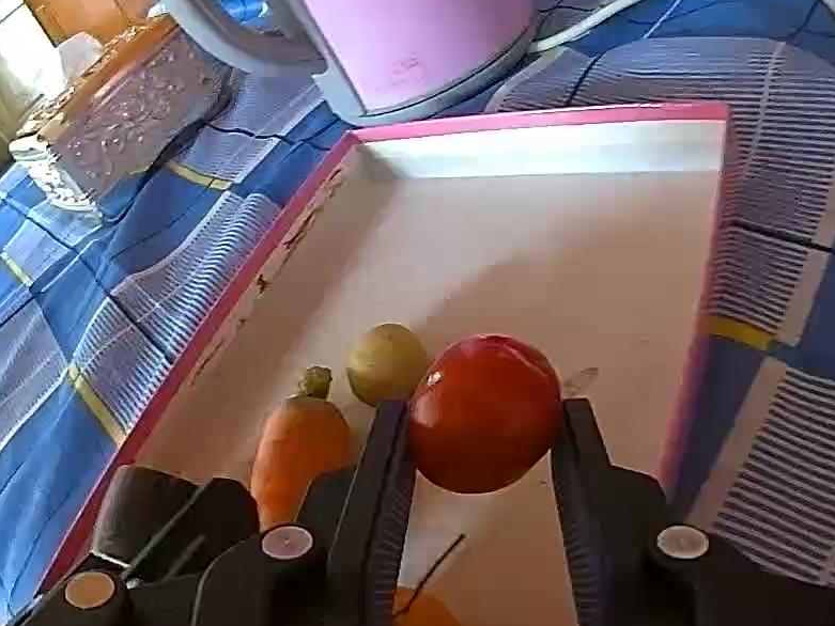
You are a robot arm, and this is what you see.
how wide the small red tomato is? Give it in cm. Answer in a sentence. The small red tomato has a width of 2.6 cm.
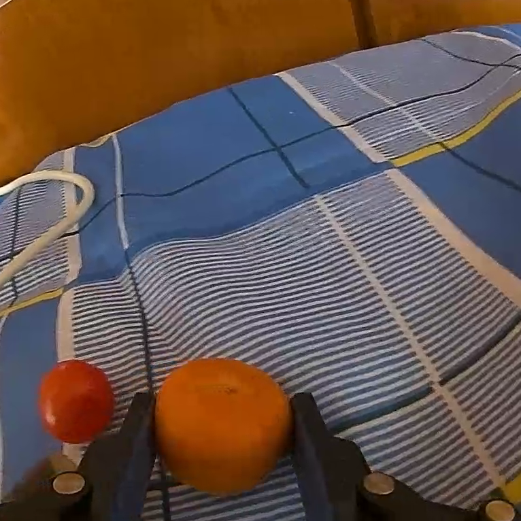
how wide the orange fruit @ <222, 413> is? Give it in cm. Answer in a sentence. The orange fruit @ <222, 413> has a width of 3.5 cm.
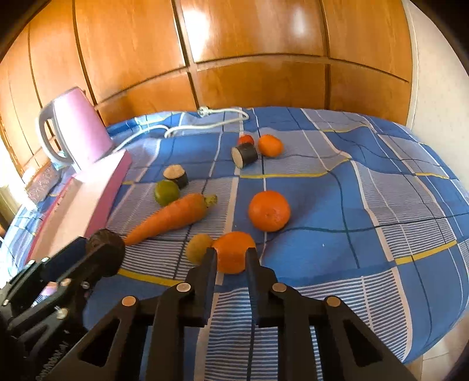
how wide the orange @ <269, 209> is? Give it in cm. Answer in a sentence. The orange @ <269, 209> has a width of 3.7 cm.
